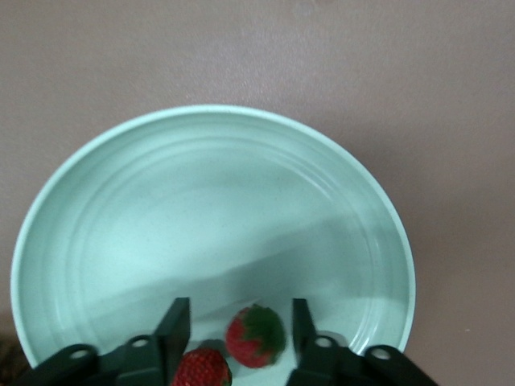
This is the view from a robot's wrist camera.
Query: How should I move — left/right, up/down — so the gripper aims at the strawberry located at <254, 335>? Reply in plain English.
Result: 0.3 inches to the right and 0.2 inches down in the end effector's frame.
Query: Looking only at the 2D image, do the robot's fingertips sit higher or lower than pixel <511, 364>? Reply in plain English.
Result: The robot's fingertips are higher in the 2D image.
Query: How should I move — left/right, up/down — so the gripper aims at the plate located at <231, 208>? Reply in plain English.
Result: 0.2 inches to the left and 2.2 inches up in the end effector's frame.
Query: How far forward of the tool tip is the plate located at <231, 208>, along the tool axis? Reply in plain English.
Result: The plate located at <231, 208>: 0.2 inches.
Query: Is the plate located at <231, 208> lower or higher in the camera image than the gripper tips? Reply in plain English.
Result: The plate located at <231, 208> is higher in the camera image.
